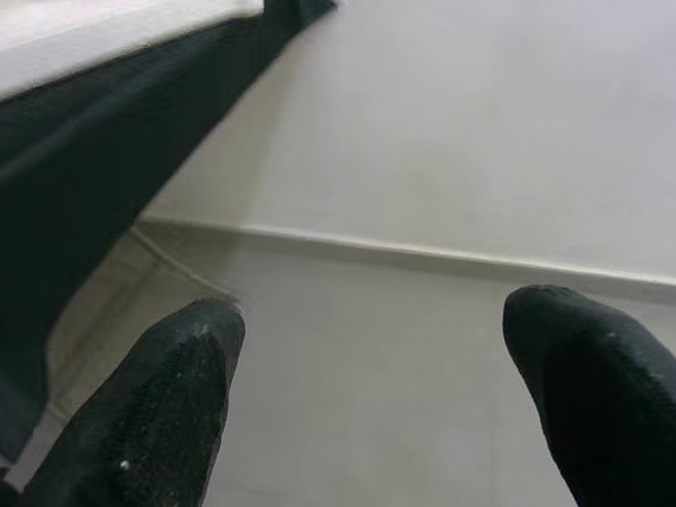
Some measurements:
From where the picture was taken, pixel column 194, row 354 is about 7.8 cm away.
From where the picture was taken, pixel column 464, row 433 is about 87.8 cm away.
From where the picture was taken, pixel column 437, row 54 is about 85.9 cm away.
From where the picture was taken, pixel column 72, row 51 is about 40.9 cm away.
